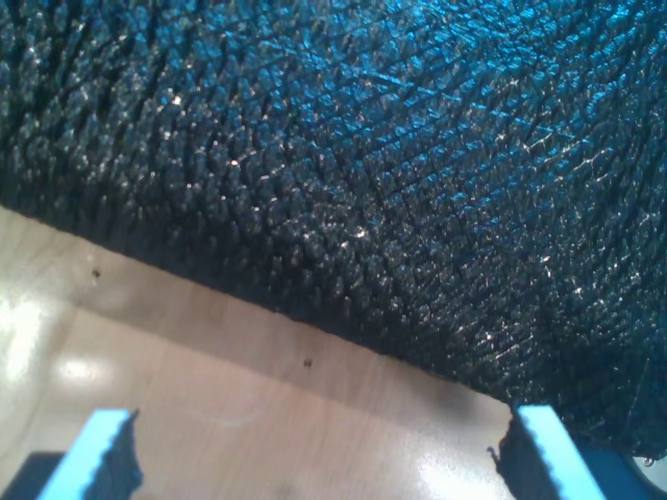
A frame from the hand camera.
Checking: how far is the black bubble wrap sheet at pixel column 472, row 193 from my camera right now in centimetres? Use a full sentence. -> The image puts the black bubble wrap sheet at pixel column 472, row 193 at a depth of 25.2 centimeters.
